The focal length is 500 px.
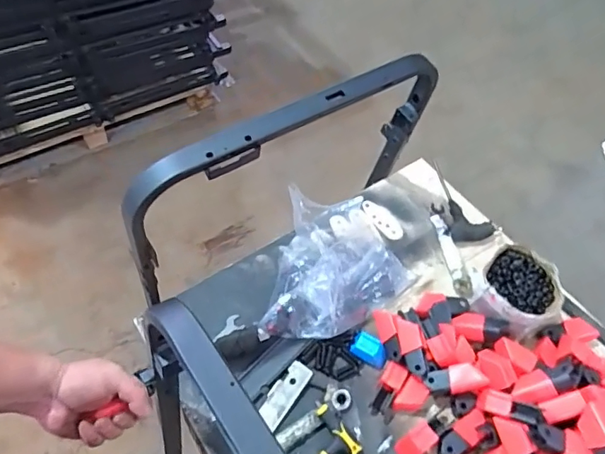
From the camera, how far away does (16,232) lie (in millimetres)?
1763

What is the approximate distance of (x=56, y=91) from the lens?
5.722ft

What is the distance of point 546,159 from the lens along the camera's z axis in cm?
223.5

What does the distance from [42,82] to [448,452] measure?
169.6 cm

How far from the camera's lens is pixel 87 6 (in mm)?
1560

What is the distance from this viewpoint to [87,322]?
1610mm

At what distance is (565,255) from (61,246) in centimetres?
192.9

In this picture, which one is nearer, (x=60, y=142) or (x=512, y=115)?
(x=60, y=142)

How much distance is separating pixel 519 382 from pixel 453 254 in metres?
0.239

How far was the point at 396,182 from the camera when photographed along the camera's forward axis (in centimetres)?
97.1

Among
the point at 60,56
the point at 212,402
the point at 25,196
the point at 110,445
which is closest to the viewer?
the point at 212,402

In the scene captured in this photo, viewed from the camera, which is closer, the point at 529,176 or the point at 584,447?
the point at 584,447

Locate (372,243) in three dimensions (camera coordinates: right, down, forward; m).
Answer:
(0.114, 0.027, 0.823)

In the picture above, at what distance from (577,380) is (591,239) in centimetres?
158.9

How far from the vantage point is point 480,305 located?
0.785m

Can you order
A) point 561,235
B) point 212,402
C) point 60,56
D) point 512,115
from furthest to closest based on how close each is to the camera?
point 512,115
point 561,235
point 60,56
point 212,402

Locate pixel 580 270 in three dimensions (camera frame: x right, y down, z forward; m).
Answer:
(1.087, 0.170, 1.995)

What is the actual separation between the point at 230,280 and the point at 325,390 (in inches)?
9.12

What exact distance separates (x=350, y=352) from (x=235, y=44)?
2285 millimetres

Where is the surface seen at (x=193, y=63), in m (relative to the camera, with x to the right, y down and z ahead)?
(-0.438, -0.652, 1.979)

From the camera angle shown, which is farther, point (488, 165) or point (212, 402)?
point (488, 165)

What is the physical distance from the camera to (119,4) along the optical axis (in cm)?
160.9

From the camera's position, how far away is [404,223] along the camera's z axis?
91.3 centimetres
